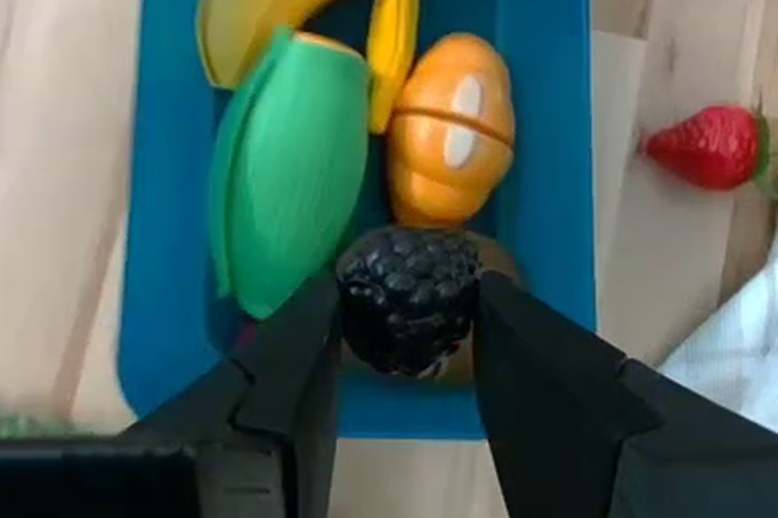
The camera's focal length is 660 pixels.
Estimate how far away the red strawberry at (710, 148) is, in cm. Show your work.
Actual size ≈ 2.8 cm
Opposite edges: (694, 116), (730, 188)
Size in the image = √((730 − 694)² + (188 − 116)²) = 80 px
Depth = focal length × actual size / size in the image = 660 × 2.8 / 80 = 23.1 cm
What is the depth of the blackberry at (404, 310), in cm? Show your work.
Actual size ≈ 2.3 cm
Opposite edges: (401, 373), (410, 229)
Size in the image = √((410 − 401)² + (373 − 229)²) = 144 px
Depth = focal length × actual size / size in the image = 660 × 2.3 / 144 = 10.5 cm
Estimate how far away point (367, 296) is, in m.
0.10
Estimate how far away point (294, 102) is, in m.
0.20
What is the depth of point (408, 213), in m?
0.22
